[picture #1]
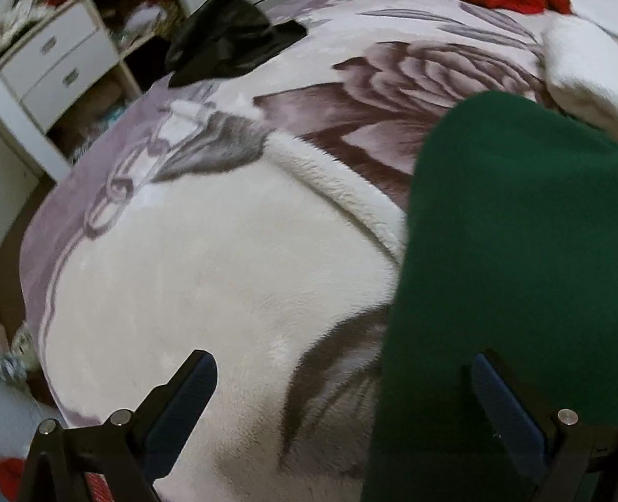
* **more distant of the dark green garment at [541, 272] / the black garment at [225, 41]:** black garment
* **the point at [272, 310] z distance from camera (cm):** 22.6
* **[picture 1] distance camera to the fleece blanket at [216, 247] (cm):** 26.9
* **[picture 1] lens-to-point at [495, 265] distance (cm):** 12.8
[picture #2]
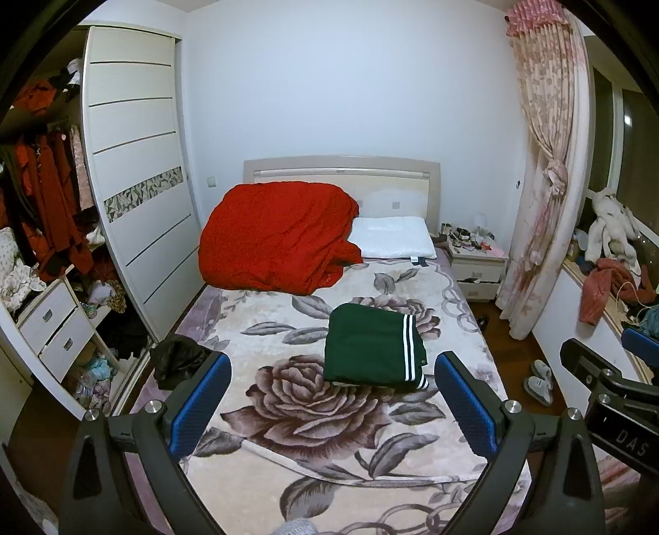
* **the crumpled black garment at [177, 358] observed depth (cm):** 73.5
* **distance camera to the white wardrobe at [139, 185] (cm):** 108.5
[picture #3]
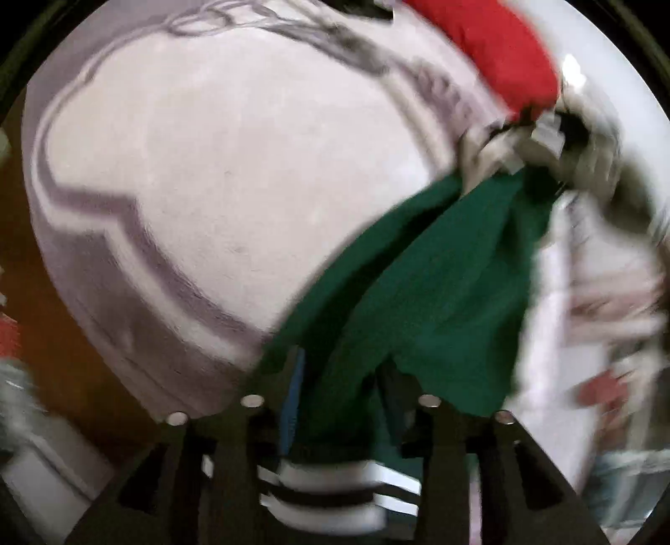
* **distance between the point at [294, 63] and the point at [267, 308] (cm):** 27.1
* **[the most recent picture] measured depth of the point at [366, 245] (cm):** 21.0
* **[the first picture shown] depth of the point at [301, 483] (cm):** 15.9
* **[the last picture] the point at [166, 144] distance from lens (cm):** 14.7
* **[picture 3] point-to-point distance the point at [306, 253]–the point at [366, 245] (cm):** 5.0
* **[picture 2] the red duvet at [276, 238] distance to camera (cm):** 117.2
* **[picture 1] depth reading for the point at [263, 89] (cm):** 40.7
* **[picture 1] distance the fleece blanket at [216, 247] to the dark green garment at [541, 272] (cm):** 24.6
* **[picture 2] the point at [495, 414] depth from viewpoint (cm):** 7.1
